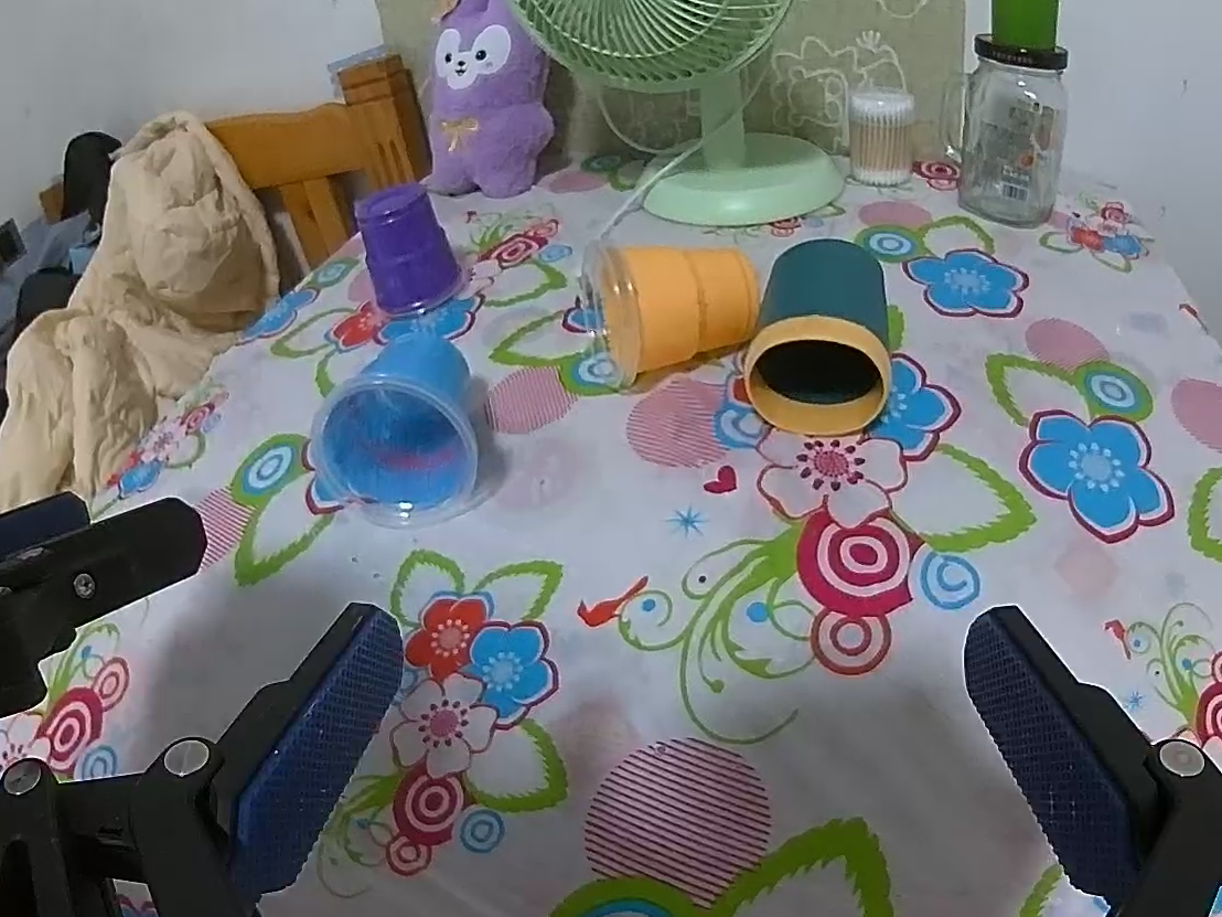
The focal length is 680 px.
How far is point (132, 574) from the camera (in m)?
0.106
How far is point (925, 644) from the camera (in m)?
0.227
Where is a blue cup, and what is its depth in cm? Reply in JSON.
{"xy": [402, 428], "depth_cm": 33.9}
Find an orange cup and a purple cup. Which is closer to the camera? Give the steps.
Orange cup: pixel (675, 309), depth: about 32.9 cm
Purple cup: pixel (405, 251), depth: about 42.4 cm
Depths: 32.9 < 42.4
Answer: orange cup
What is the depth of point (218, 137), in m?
0.691
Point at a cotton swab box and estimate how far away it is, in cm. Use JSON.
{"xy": [881, 138], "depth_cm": 51.7}
